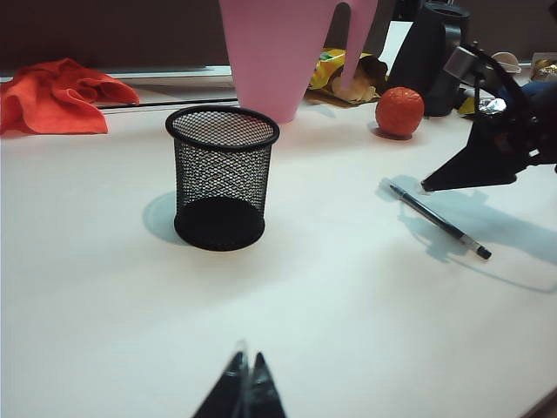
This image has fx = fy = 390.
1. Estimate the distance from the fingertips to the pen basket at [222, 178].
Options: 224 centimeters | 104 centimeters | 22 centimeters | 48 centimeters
22 centimeters
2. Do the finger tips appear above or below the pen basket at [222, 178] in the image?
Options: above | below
below
